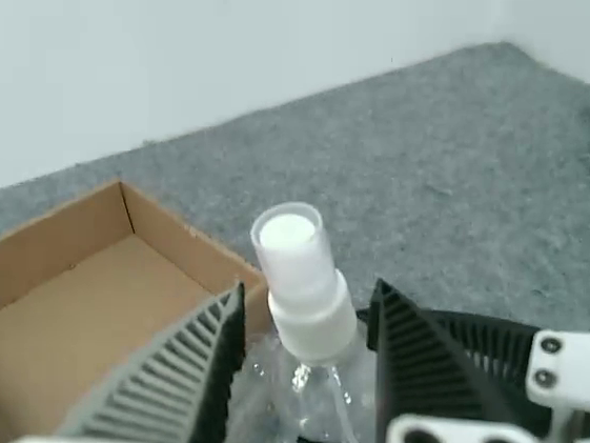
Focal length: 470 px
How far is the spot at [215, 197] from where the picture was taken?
Roughly 510 millimetres
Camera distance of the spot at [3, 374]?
Roughly 356 millimetres
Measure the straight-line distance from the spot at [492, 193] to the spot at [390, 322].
Roughly 460 millimetres
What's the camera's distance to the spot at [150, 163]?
Roughly 554 millimetres
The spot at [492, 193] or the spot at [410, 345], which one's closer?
The spot at [410, 345]
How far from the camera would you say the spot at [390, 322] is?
Roughly 110 millimetres
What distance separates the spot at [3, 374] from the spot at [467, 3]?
Roughly 737 millimetres
